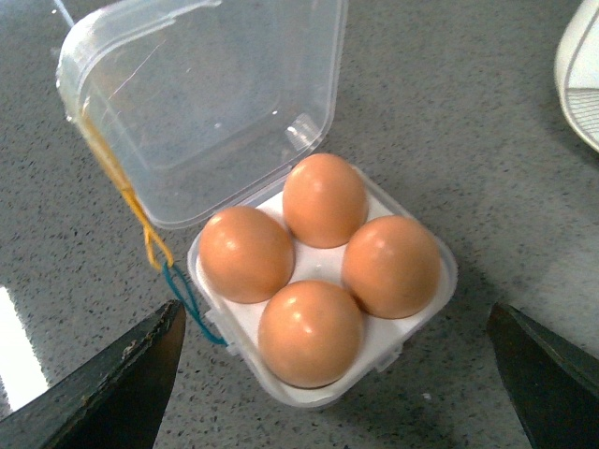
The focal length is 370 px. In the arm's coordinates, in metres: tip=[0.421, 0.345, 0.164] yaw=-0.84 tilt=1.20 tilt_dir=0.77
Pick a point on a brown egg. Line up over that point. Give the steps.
Brown egg: at (311, 329)
Going straight down, the gripper lands at: (332, 365)
Offset right in the picture: about -0.006 m
Offset up in the picture: about 0.010 m
Picture right, in the arm's axes = (cos(yaw), sin(yaw)) = (cos(-0.84), sin(-0.84)) = (0.667, -0.745)
Picture up, in the arm's axes = (-sin(yaw), cos(yaw)) = (0.745, 0.667)
Move = offset right * picture right + offset up * picture up = -0.006 * (0.667, -0.745) + 0.010 * (0.745, 0.667) = (0.003, 0.011) m
Goal = tip + move = (0.421, 0.345) + (0.003, 0.011) = (0.424, 0.356) m
Distance to move = sqrt(0.003^2 + 0.011^2) = 0.011 m
Lined up to begin with (within 0.02 m)? 0.011 < 0.02, so yes
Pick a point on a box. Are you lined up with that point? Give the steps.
Box: at (151, 83)
Going straight down, the gripper lands at: (332, 365)
Offset right in the picture: about -0.060 m
Offset up in the picture: about 0.078 m
Picture right, in the arm's axes = (cos(yaw), sin(yaw)) = (cos(-0.84), sin(-0.84)) = (0.667, -0.745)
Picture up, in the arm's axes = (-sin(yaw), cos(yaw)) = (0.745, 0.667)
Move = offset right * picture right + offset up * picture up = -0.060 * (0.667, -0.745) + 0.078 * (0.745, 0.667) = (0.018, 0.097) m
Goal = tip + move = (0.421, 0.345) + (0.018, 0.097) = (0.439, 0.442) m
Distance to move = sqrt(0.018^2 + 0.097^2) = 0.099 m
Lined up (within 0.02 m)? 0.099 >= 0.02, so no
